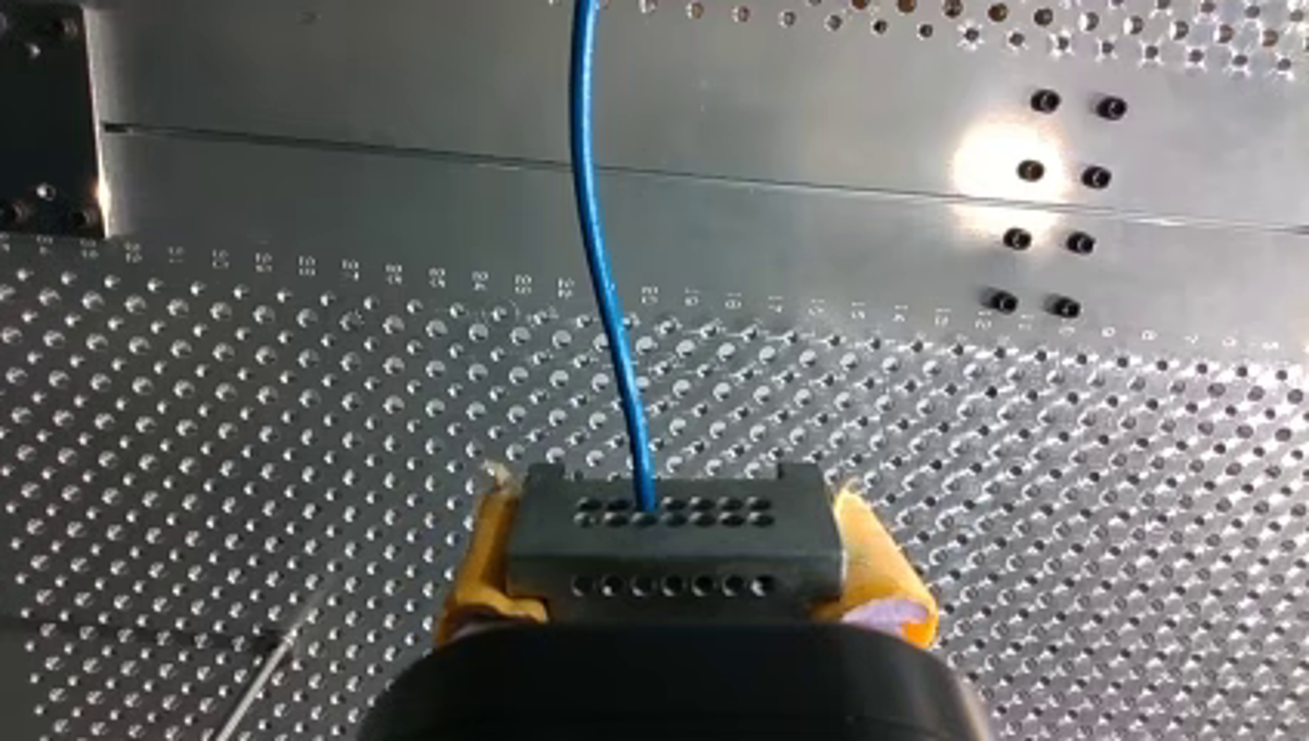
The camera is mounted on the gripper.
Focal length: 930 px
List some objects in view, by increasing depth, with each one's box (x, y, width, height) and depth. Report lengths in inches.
1. black screw: [43, 19, 37, 24], 15.5 in
2. black metal plate: [0, 3, 105, 235], 16.1 in
3. black screw: [1096, 96, 31, 24], 16.1 in
4. black screw: [0, 201, 34, 27], 16.4 in
5. black screw: [1081, 167, 30, 21], 16.5 in
6. black screw: [68, 204, 34, 28], 16.5 in
7. thin metal rod: [210, 577, 127, 164], 19.5 in

